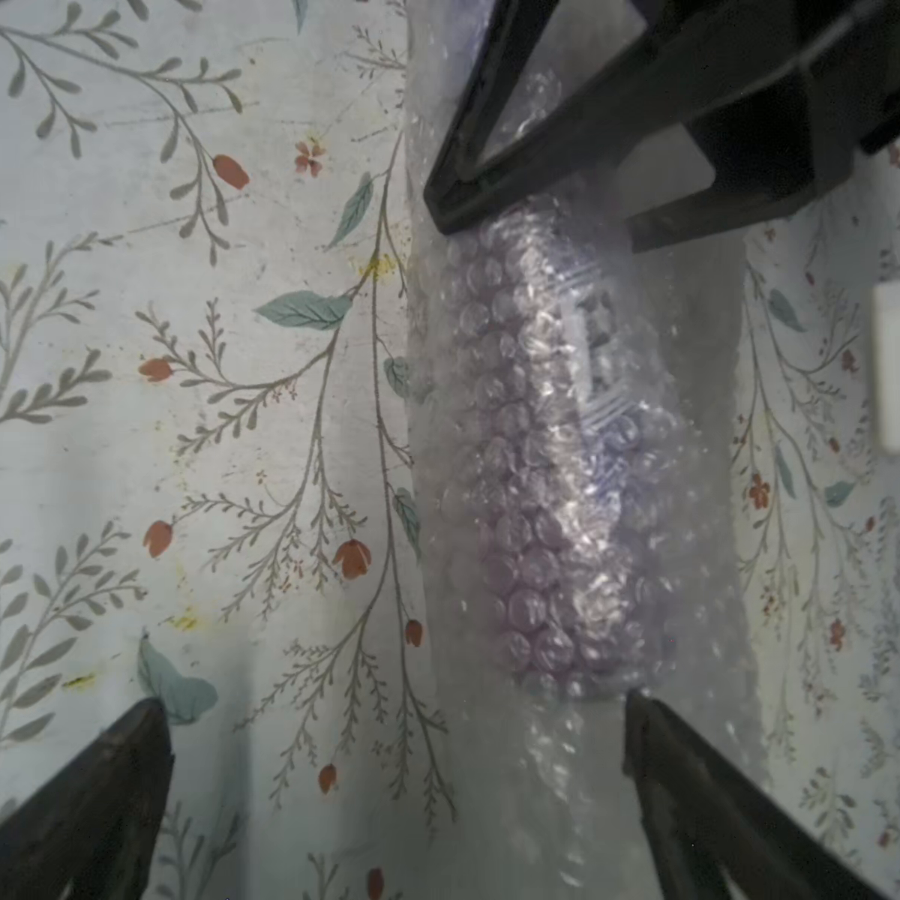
Is the purple bottle near (x=550, y=481) located on the left relative to the gripper in this image?
Options: No | Yes
Answer:
No
How far must you still advance to be level with the purple bottle near (x=550, y=481)?
Options: 11.3 cm | 6.9 cm | 2.6 cm | 4.3 cm
Answer:
4.3 cm
In the end effector frame, what up/down move lines me up with the purple bottle near (x=550, y=481)?
Options: up by 2.6 cm | down by 2.6 cm
Answer:
up by 2.6 cm
